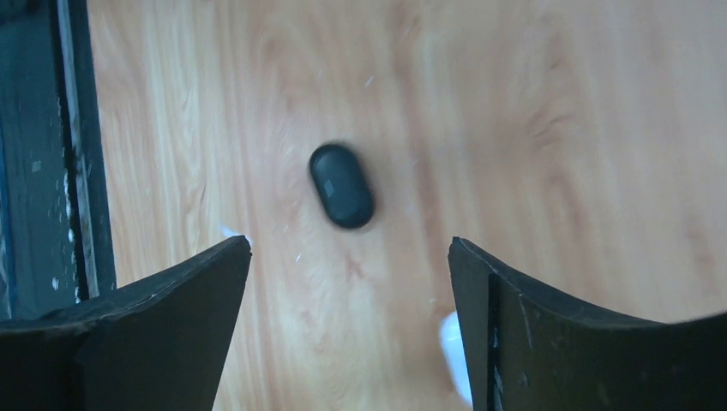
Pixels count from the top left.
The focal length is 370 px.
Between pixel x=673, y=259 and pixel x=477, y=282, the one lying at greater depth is pixel x=673, y=259.
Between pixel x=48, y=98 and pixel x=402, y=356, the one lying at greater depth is pixel x=48, y=98.
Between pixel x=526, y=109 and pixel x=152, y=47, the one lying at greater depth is pixel x=152, y=47.
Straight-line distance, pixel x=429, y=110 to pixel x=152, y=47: 9.6 inches.
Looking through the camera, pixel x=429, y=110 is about 11.0 inches away.
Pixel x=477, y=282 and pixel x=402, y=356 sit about 7.3 inches from each other.
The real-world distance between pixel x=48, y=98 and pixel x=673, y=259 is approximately 20.5 inches.
